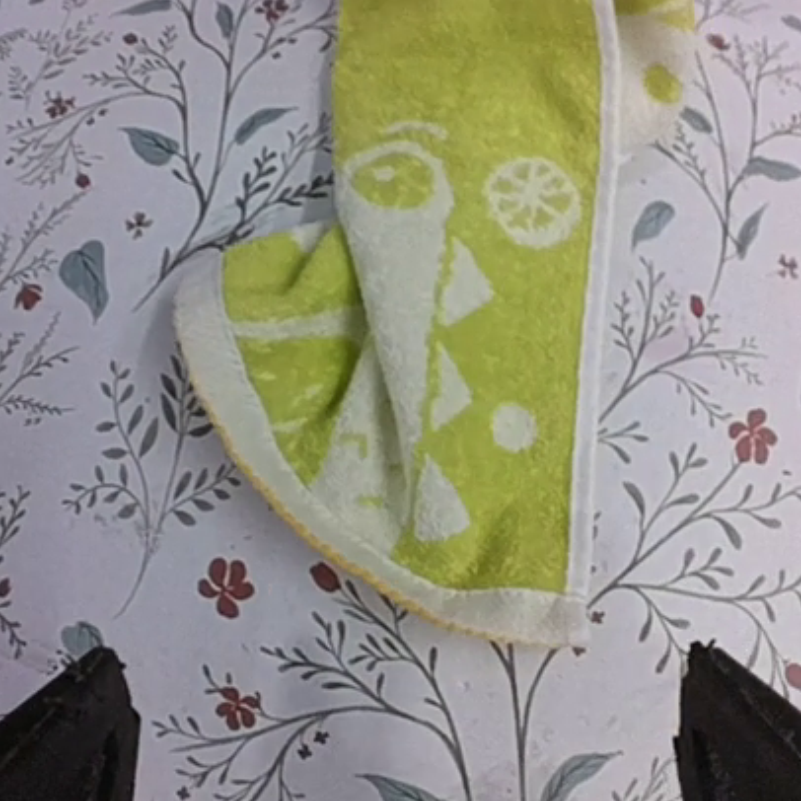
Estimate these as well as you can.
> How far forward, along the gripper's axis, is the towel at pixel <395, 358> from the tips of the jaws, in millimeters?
Approx. 101 millimeters
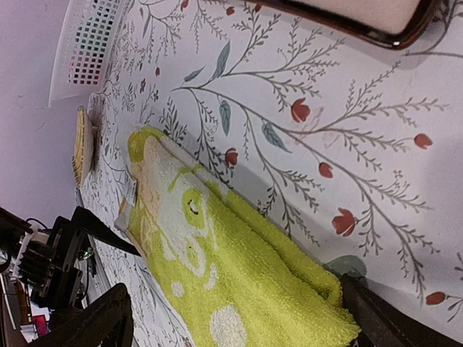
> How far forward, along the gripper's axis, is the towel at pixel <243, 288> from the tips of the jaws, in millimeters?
Approx. 17 millimeters
